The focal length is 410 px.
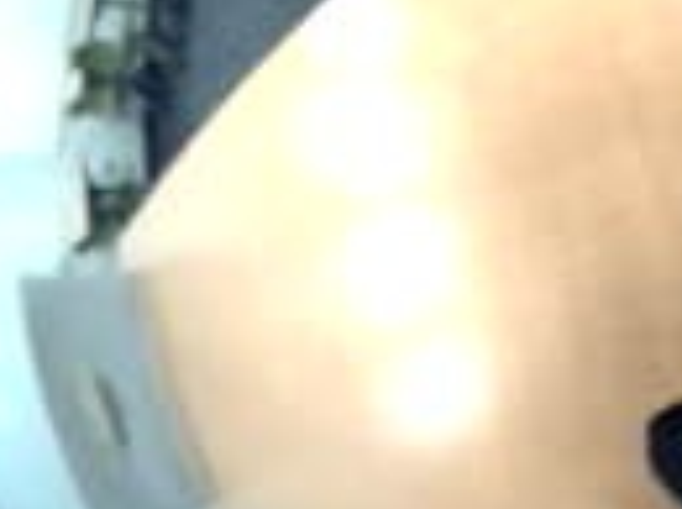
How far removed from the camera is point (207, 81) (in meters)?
2.081

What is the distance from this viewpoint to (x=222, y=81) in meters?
1.925

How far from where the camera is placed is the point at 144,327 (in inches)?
20.71

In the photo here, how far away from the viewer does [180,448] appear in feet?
1.734

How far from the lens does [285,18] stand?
144.9cm
